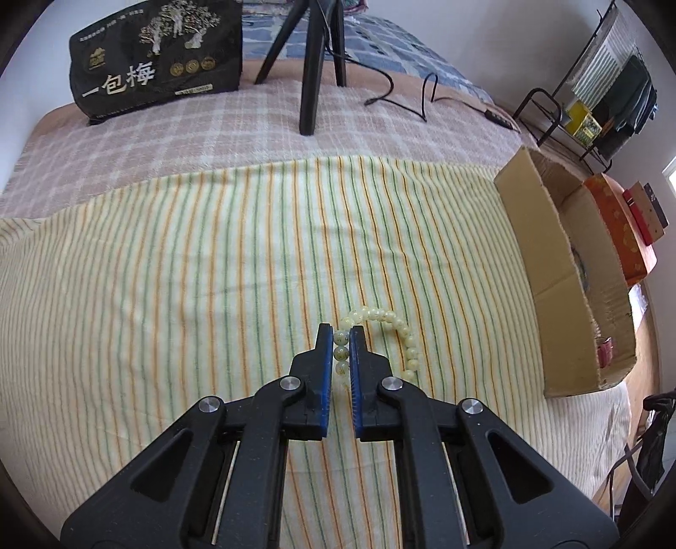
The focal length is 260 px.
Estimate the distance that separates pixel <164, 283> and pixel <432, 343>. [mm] 177 millimeters
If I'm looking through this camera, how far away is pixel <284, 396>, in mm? 70 millimeters
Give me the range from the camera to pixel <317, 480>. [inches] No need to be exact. 4 inches
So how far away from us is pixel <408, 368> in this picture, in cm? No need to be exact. 15 centimeters
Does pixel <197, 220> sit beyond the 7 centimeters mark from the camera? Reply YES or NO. YES
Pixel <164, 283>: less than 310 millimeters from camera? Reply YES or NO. YES
